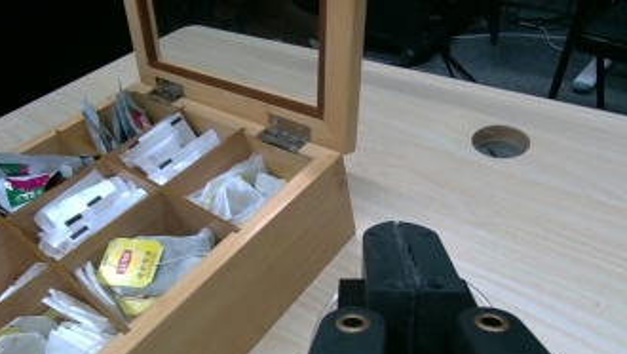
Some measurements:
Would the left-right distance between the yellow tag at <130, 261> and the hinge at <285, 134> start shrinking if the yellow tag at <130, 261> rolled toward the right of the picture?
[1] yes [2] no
[1] yes
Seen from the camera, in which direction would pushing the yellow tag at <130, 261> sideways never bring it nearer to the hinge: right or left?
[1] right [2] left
[2] left
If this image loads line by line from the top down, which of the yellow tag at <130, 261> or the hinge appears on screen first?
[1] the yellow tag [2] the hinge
[2] the hinge
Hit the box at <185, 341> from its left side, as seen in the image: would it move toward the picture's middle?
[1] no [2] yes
[2] yes
